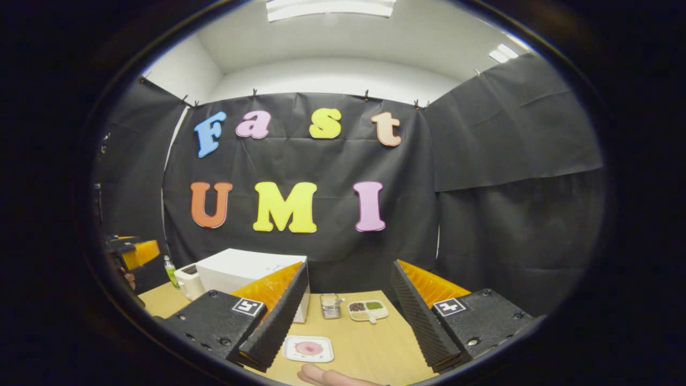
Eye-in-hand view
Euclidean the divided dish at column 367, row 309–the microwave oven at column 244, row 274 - 51.9cm.
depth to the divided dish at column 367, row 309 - 57.6cm.
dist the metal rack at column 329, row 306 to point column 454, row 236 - 76.4cm.
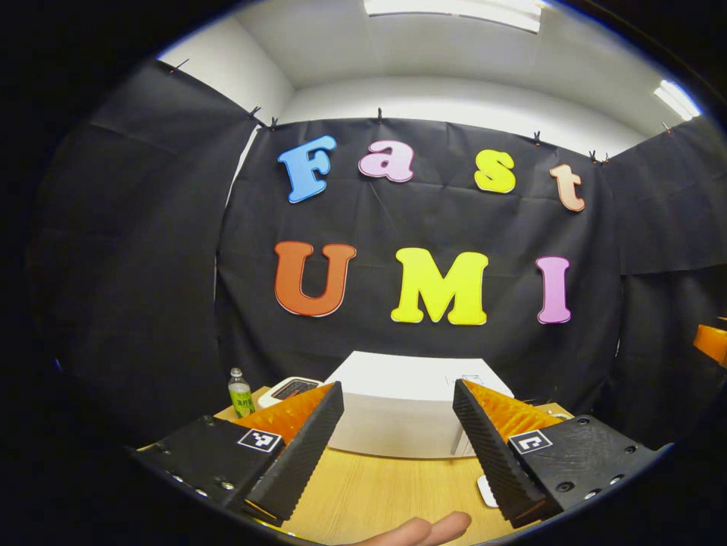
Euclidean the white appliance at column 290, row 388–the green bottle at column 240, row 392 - 14.1cm.
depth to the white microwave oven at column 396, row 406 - 39.7cm.
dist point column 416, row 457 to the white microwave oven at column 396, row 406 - 18.6cm.
